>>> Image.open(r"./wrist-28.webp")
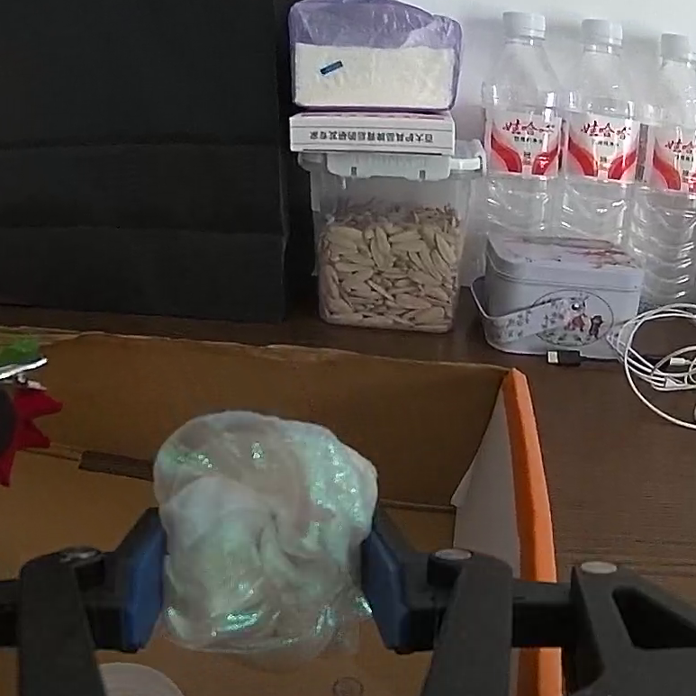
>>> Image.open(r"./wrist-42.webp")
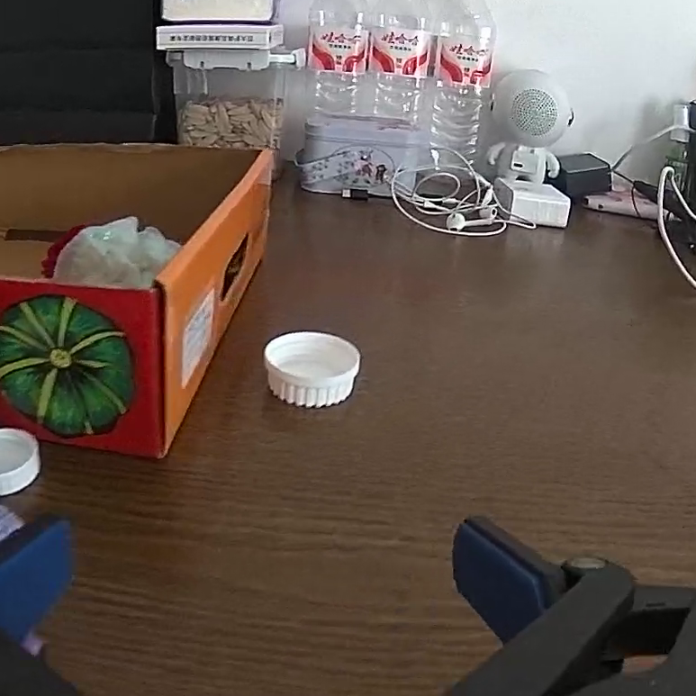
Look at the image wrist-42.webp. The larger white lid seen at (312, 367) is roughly 4.1 cm across.
